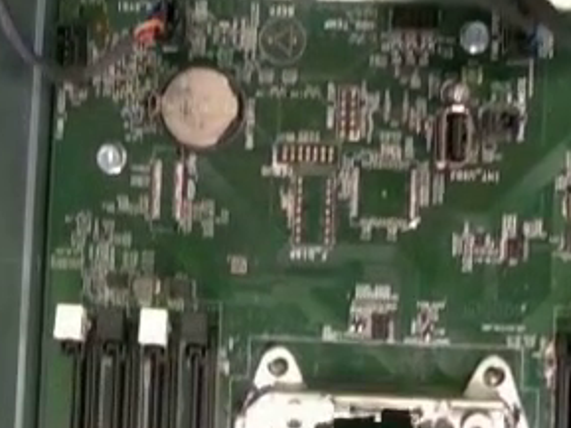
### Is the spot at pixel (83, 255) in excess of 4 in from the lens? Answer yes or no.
Yes.

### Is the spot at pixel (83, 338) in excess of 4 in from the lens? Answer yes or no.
Yes.

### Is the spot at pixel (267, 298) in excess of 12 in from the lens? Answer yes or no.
No.

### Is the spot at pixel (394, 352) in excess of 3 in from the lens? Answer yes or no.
Yes.

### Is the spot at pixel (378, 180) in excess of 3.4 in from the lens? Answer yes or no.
Yes.

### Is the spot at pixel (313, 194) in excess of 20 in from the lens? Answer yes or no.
No.

